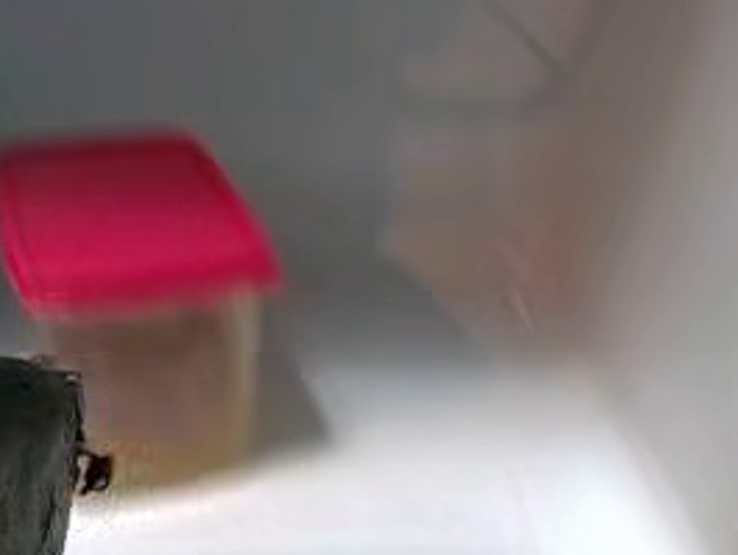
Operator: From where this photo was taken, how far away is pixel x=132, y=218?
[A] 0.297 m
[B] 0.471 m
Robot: A
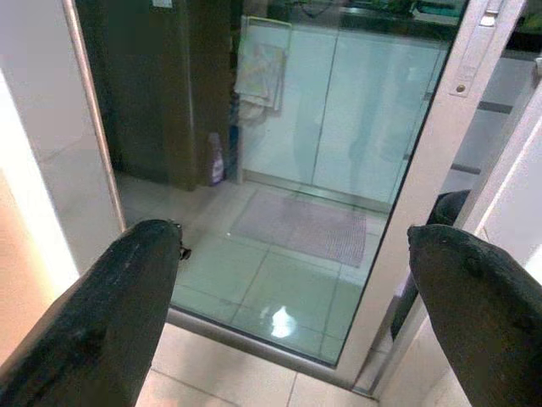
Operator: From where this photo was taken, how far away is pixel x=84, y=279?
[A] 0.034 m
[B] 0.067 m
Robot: B
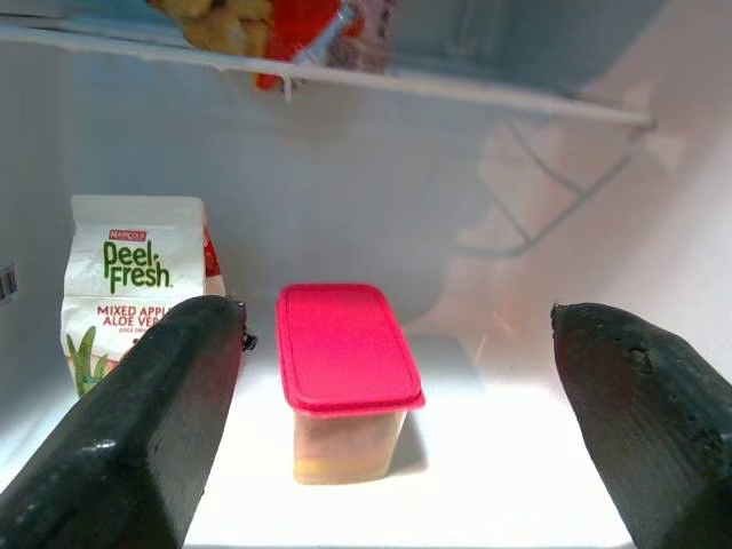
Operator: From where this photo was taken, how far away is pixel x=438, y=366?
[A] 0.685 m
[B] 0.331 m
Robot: B
